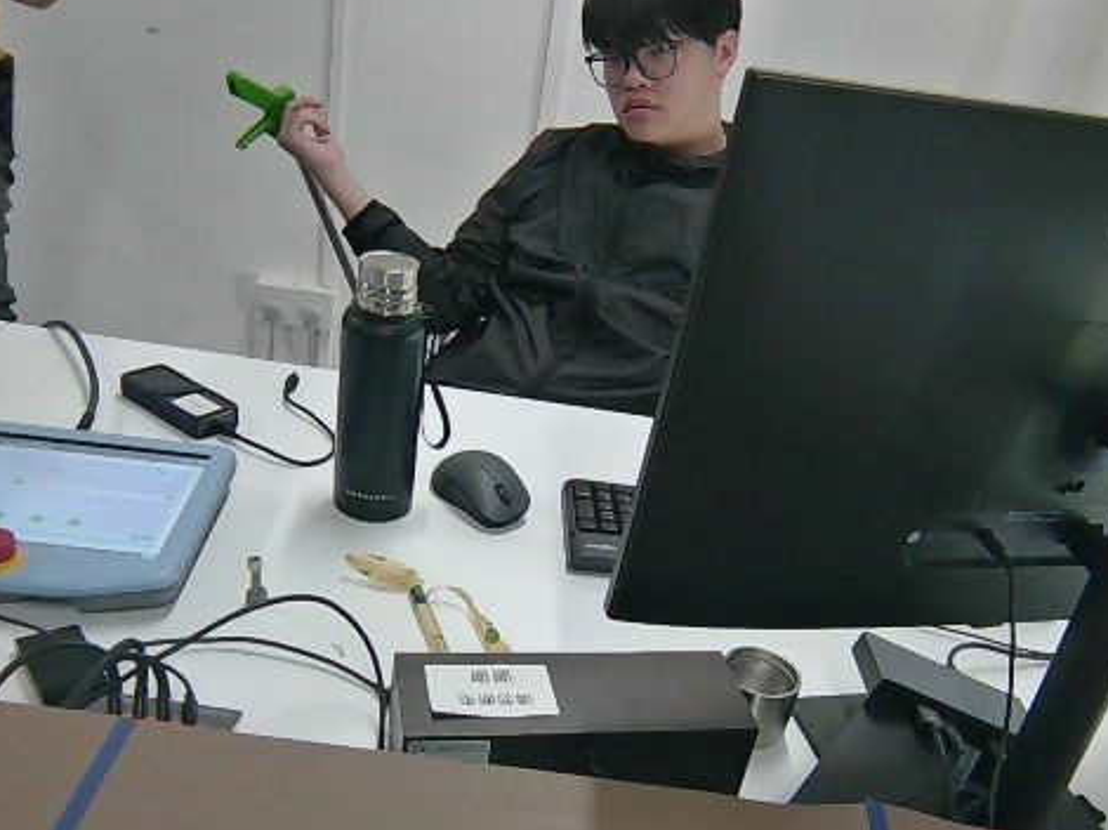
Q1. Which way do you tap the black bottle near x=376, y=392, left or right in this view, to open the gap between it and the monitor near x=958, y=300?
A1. left

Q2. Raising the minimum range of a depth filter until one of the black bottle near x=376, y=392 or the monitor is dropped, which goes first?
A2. the monitor

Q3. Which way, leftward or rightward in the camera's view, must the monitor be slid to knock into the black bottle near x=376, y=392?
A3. leftward

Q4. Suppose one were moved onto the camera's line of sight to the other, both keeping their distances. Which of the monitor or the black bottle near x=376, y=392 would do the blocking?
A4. the monitor

